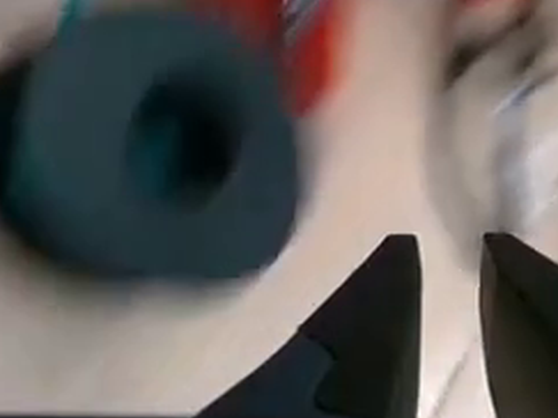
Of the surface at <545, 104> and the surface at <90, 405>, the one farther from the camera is the surface at <545, 104>.
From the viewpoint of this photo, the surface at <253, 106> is 16 cm away.
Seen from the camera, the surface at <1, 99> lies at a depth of 16 cm.
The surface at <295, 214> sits 16 cm from the camera.
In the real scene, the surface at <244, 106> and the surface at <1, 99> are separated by 5 cm, point to point.
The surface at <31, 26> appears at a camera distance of 16 cm.
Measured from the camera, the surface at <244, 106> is 16 cm away.
